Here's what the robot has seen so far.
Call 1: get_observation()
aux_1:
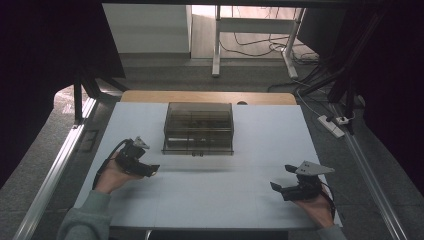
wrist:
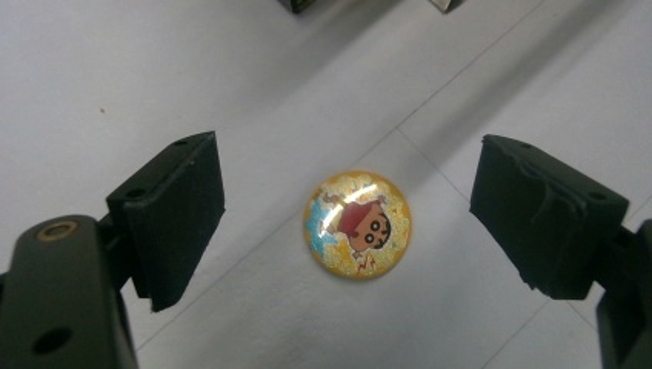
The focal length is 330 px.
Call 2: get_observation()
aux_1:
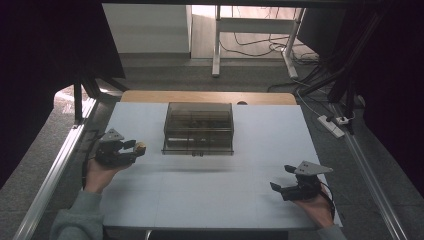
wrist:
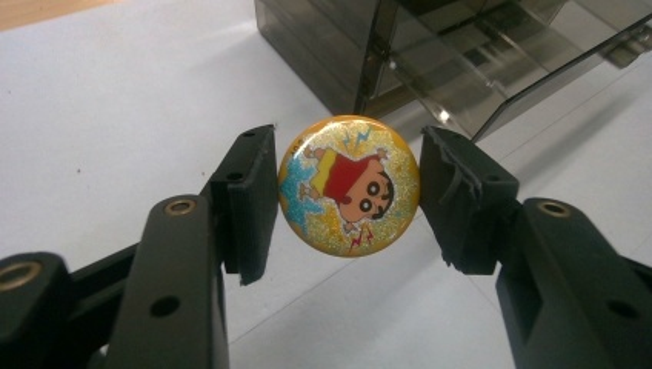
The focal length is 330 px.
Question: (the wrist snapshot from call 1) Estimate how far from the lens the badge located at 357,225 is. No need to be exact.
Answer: 134 mm

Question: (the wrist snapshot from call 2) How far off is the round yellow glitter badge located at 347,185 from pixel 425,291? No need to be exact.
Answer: 117 mm

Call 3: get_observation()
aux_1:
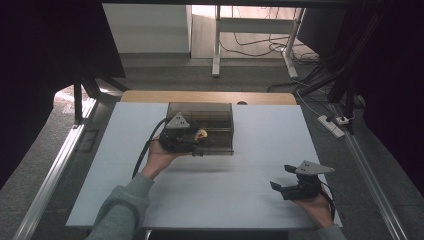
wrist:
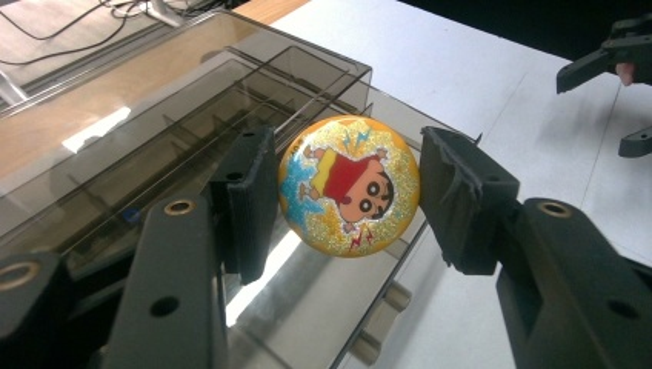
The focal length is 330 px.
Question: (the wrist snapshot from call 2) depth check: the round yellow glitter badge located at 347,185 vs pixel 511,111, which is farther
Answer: Pixel 511,111

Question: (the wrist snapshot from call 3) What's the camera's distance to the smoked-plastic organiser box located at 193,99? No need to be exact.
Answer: 264 mm

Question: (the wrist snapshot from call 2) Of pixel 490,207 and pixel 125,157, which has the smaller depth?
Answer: Pixel 490,207

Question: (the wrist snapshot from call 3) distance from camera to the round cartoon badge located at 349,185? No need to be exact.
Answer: 94 mm

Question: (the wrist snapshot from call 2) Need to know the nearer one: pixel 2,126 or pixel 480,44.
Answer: Pixel 2,126

